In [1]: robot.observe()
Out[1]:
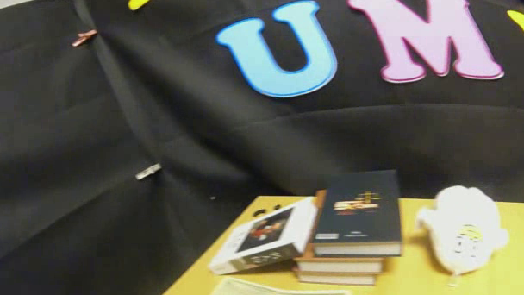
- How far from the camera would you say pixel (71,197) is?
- 81 cm
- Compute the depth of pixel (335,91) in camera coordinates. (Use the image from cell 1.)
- 79 cm
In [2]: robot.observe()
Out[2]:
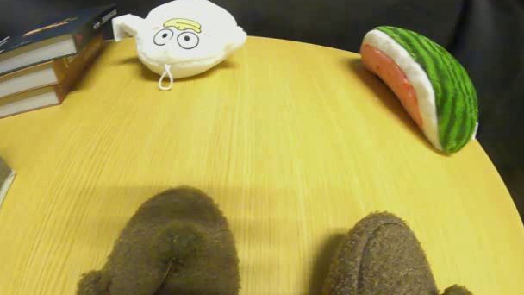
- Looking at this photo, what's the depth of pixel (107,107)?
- 34 cm
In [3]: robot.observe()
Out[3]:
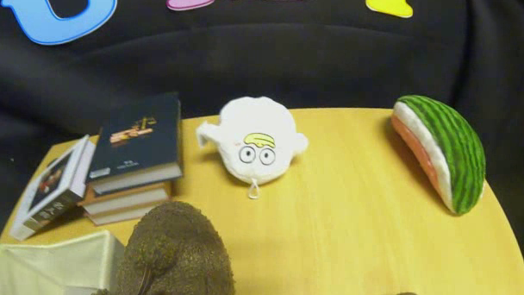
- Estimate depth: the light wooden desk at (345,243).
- 40 cm
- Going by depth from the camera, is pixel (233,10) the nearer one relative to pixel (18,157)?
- Yes
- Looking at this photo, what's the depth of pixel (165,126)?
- 51 cm
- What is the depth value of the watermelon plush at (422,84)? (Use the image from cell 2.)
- 33 cm
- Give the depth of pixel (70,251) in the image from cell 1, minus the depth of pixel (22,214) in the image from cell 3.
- 28 cm
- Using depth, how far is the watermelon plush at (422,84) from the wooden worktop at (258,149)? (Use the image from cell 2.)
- 25 cm
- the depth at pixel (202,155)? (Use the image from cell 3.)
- 61 cm
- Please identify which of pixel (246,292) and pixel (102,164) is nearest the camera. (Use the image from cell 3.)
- Pixel (246,292)
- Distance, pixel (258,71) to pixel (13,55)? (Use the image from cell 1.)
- 95 cm
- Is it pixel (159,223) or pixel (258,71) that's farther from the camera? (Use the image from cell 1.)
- Pixel (159,223)
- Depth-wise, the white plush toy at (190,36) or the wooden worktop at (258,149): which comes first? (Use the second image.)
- The wooden worktop
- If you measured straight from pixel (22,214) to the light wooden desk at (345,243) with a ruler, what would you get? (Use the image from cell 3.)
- 67 cm
